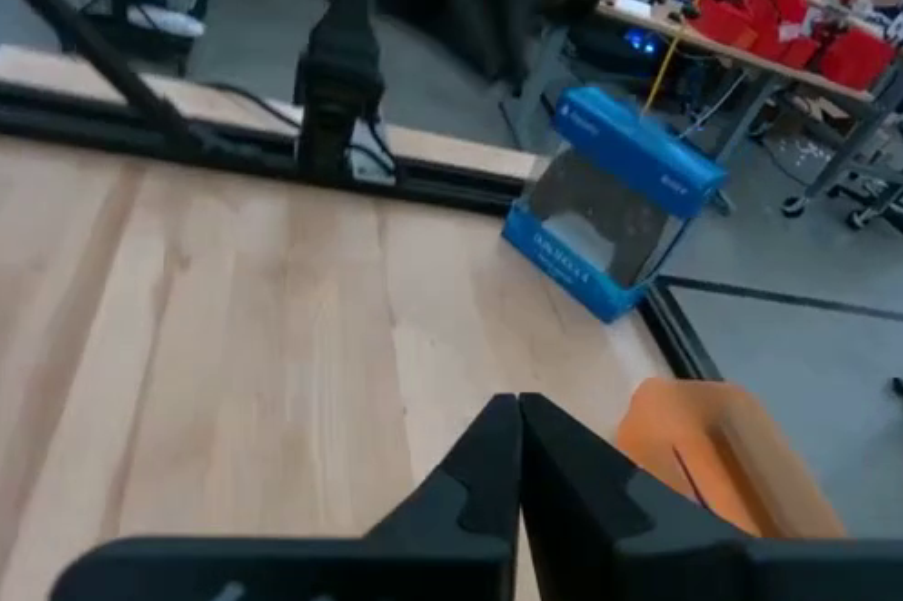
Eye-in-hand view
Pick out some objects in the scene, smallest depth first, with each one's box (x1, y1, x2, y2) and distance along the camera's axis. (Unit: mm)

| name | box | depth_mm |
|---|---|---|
| blue cardboard box | [503, 87, 727, 323] | 555 |
| orange plastic container | [779, 36, 821, 69] | 2544 |
| orange plastic container | [819, 29, 896, 91] | 2630 |

